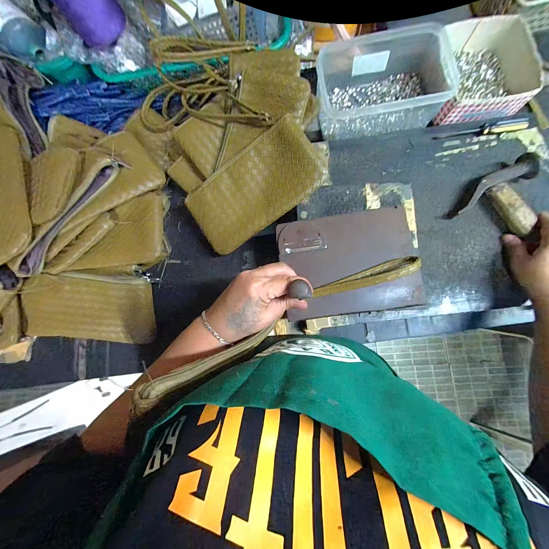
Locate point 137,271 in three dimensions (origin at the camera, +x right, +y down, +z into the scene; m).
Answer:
(-0.210, -0.005, 0.369)

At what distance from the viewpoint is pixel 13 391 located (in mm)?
655

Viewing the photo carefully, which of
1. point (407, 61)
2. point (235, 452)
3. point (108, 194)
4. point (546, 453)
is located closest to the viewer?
point (235, 452)

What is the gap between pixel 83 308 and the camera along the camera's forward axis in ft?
1.17

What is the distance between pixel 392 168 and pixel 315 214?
0.534 feet

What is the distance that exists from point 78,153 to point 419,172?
51.8 cm

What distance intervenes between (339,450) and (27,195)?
1.527 ft

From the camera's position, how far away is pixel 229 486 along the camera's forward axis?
0.13 m

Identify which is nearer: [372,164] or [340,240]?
[340,240]

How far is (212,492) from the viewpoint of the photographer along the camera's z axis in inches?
5.03

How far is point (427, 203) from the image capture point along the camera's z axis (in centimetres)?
37.9

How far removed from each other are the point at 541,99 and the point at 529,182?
0.19m

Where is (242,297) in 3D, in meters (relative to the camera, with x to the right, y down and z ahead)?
(-0.032, 0.022, 0.238)

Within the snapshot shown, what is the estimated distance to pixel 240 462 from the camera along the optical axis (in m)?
0.14

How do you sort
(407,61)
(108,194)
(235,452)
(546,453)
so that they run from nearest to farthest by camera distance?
(235,452)
(546,453)
(108,194)
(407,61)

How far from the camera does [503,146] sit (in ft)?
1.26

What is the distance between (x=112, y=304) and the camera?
350 mm

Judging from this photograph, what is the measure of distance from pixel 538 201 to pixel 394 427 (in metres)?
0.44

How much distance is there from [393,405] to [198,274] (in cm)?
33.9

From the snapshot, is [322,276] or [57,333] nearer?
[322,276]

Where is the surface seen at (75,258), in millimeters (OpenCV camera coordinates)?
(-281, -22, 338)

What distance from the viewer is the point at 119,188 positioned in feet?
1.21

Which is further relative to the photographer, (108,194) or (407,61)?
(407,61)
